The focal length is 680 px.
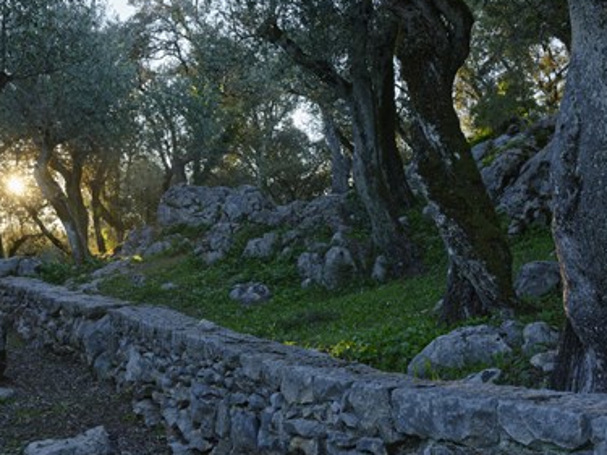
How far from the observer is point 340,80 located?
1705 centimetres

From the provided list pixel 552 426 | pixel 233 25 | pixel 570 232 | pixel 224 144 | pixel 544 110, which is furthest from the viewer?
pixel 224 144

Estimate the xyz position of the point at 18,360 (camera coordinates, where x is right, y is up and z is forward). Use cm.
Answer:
(-609, -284, 1426)

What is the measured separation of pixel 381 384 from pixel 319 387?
76cm

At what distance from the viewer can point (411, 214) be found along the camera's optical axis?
19850mm

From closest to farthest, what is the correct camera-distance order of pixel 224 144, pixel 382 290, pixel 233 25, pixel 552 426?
pixel 552 426, pixel 382 290, pixel 233 25, pixel 224 144

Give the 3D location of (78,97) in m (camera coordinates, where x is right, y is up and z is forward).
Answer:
(-9.02, 5.18, 27.18)

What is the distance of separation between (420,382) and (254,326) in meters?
8.43

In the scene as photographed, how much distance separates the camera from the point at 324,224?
20.9 meters

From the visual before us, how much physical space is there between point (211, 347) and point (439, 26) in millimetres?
5402

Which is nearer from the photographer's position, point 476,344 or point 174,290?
point 476,344

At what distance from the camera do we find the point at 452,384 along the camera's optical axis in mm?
5179

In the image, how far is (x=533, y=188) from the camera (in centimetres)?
1648

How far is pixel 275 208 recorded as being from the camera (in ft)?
84.0

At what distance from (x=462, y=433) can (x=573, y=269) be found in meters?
2.52

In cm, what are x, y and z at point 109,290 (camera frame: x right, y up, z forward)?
(-603, -196, 2090)

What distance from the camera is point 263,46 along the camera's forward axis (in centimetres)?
1800

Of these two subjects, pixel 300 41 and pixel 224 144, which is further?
pixel 224 144

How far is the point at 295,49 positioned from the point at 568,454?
13.9 meters

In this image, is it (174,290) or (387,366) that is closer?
(387,366)

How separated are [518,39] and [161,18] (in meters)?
23.5

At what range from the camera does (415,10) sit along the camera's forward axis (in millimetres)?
9685

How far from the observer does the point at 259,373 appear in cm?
687
